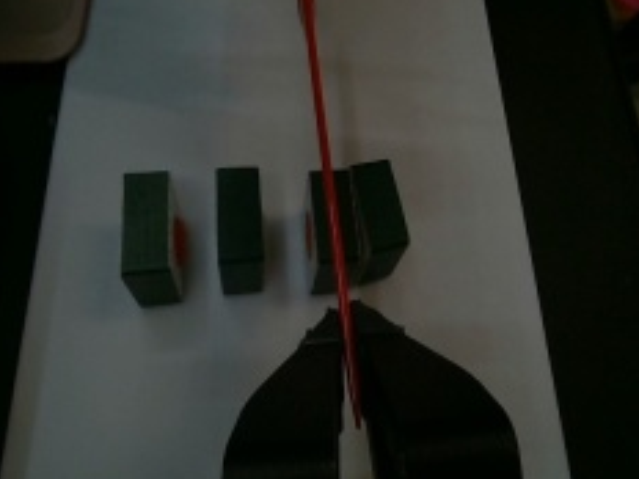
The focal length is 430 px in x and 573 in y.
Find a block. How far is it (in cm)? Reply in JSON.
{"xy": [241, 213], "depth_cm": 17.6}
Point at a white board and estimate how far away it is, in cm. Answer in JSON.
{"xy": [191, 64], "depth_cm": 23.9}
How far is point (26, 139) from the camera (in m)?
0.21
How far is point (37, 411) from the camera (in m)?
0.18
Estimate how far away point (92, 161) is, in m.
0.21
